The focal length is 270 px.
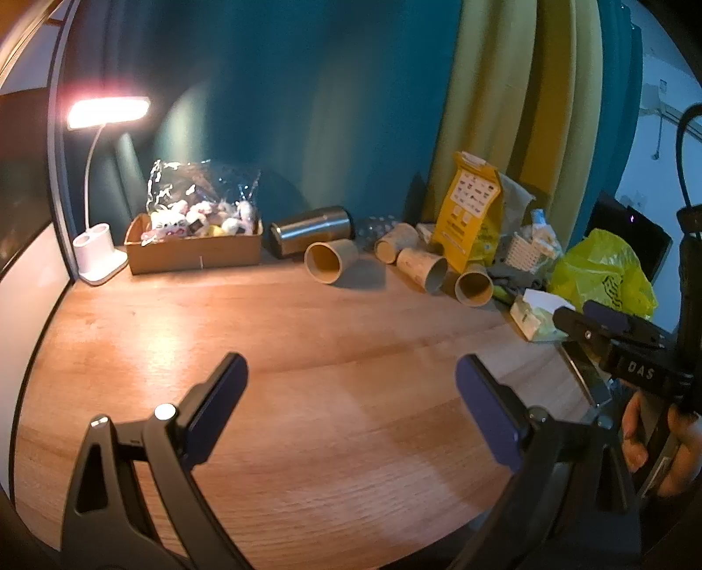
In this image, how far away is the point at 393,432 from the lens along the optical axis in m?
0.26

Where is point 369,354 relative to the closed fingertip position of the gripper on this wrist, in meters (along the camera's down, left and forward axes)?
(0.057, -0.027, 0.221)

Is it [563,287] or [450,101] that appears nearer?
[563,287]

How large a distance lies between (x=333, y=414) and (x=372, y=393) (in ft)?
0.18

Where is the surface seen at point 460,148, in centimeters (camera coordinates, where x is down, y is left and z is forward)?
(-36.5, -29.6, 60.1)

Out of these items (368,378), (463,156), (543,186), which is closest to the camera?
(368,378)

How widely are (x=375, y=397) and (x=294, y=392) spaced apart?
0.09m

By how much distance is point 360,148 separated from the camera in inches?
21.03

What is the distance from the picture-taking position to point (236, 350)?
311mm

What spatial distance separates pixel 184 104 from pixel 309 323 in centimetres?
45.0

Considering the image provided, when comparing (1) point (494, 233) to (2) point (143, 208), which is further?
(1) point (494, 233)

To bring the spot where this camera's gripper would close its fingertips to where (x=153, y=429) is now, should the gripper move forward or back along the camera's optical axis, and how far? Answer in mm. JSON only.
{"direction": "back", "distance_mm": 74}

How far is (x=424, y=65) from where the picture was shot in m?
0.44

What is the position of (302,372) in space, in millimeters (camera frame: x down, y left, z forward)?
(104, 56, 307)

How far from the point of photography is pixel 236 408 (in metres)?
0.25

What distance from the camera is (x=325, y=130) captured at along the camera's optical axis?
48.6cm

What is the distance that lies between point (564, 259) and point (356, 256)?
47.3 centimetres

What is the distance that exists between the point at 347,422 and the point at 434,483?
11.7 cm

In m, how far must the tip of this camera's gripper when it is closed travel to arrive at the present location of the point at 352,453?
0.17

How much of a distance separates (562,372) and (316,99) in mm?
703

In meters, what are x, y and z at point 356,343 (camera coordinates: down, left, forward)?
(0.079, -0.011, 0.366)

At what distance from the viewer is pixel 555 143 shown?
1.652 ft

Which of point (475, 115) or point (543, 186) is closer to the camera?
point (475, 115)

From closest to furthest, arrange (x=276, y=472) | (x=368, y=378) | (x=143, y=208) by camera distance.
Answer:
(x=276, y=472) → (x=368, y=378) → (x=143, y=208)

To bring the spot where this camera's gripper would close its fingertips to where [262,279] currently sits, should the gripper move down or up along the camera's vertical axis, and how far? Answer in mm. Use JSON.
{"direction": "up", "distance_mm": 46}

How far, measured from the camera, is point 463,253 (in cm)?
56.3

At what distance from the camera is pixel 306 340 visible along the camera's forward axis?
1.156ft
